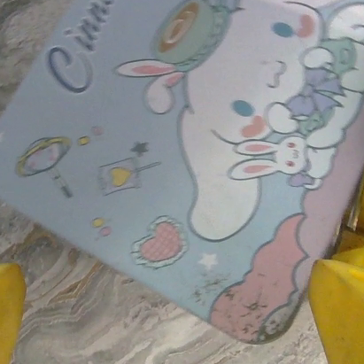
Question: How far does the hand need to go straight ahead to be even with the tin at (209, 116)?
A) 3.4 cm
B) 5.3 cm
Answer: B

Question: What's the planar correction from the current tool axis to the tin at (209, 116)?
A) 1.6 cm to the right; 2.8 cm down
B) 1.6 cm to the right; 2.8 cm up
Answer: B

